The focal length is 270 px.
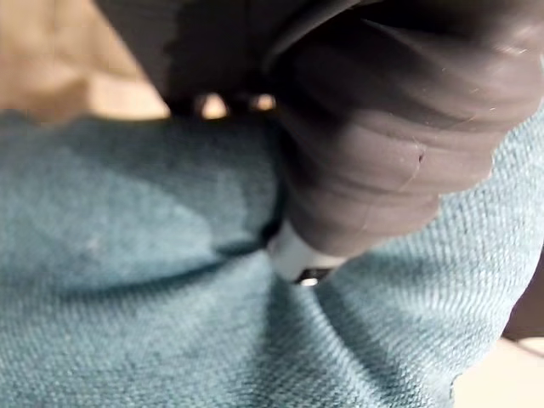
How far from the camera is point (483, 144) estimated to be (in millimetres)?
66

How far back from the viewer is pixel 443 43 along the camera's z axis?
0.054 metres

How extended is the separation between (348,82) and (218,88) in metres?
0.054

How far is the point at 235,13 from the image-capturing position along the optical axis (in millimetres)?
76

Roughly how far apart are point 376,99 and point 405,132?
1.0cm

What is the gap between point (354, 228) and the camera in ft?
0.238

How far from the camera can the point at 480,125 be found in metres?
0.062

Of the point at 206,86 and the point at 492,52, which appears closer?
the point at 492,52

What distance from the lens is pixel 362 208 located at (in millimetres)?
72

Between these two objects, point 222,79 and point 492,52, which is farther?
point 222,79

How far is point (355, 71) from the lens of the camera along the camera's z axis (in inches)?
2.46

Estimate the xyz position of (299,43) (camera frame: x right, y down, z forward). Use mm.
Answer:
(6, -48, 72)

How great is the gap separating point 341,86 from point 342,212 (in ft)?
0.102

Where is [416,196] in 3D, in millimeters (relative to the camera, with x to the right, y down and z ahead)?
(38, -6, 72)

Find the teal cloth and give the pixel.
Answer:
(127,298)

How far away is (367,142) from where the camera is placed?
0.064 m

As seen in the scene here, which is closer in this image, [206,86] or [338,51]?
[338,51]
